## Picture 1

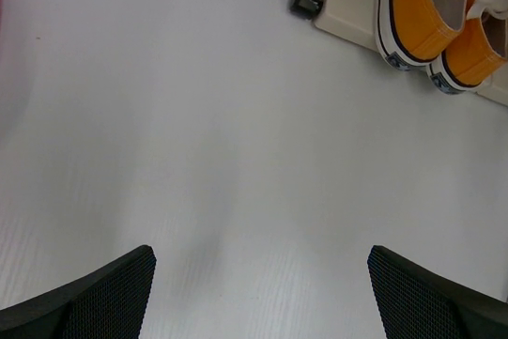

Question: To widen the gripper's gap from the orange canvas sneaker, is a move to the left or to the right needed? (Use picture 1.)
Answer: left

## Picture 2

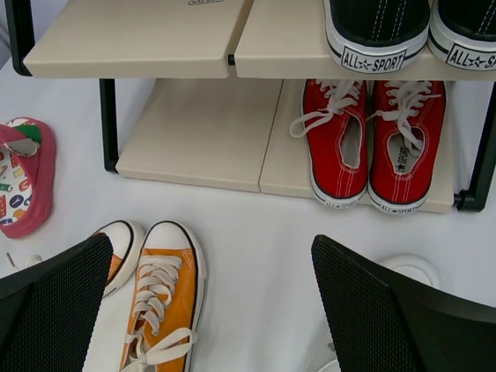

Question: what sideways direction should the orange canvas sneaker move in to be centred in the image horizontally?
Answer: right

